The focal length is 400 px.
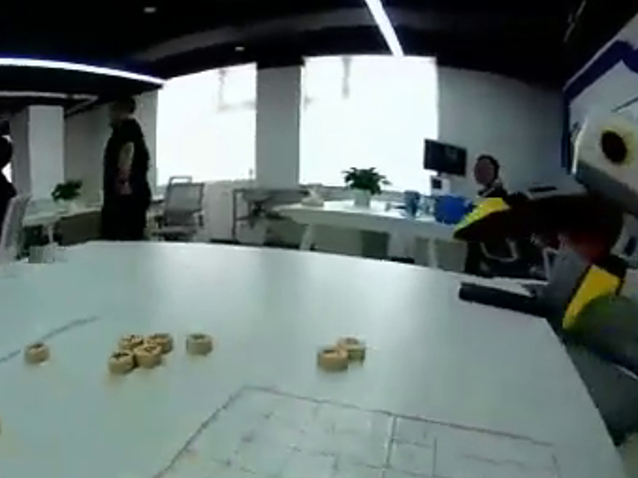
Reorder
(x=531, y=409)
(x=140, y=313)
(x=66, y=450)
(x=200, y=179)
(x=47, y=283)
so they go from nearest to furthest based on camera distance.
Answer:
1. (x=66, y=450)
2. (x=531, y=409)
3. (x=140, y=313)
4. (x=47, y=283)
5. (x=200, y=179)

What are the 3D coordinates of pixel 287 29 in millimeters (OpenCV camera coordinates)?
(-259, -2476, 4163)

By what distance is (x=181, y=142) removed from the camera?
5334 mm

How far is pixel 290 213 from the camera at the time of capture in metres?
2.425

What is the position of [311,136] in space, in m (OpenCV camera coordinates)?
(-0.061, -1.289, 4.867)

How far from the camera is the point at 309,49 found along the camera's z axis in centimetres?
472.3

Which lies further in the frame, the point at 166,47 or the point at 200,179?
the point at 200,179

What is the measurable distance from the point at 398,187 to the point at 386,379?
4489 millimetres

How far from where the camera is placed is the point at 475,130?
434.6cm

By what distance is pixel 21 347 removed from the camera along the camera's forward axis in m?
0.338

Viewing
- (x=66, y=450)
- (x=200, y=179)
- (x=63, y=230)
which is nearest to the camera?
(x=66, y=450)

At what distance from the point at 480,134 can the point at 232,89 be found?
314.9 cm

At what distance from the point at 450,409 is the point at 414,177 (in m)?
4.514

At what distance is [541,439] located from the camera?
9.48 inches

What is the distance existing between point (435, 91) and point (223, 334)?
471.0 cm

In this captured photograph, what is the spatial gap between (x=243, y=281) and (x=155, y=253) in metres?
0.353

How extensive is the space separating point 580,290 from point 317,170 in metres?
4.707

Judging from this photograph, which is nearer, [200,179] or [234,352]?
[234,352]

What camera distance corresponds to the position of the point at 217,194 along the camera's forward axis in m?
5.061

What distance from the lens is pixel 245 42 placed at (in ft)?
14.728

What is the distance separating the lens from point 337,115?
4762mm

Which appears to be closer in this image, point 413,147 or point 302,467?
point 302,467

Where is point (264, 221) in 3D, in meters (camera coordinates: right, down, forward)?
(-0.659, -0.226, 4.894)
